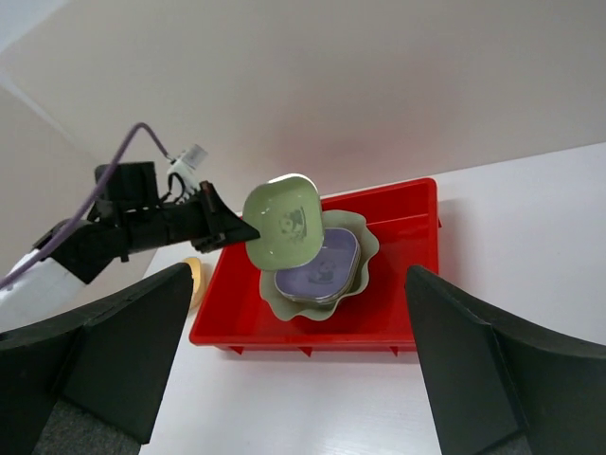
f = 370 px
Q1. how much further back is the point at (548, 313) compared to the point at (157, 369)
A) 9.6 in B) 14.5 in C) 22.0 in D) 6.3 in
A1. B

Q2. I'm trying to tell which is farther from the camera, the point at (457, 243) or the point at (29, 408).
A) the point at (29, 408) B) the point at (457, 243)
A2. B

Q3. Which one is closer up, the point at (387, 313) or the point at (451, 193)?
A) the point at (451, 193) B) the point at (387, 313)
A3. B

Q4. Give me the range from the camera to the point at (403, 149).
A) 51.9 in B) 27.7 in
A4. B

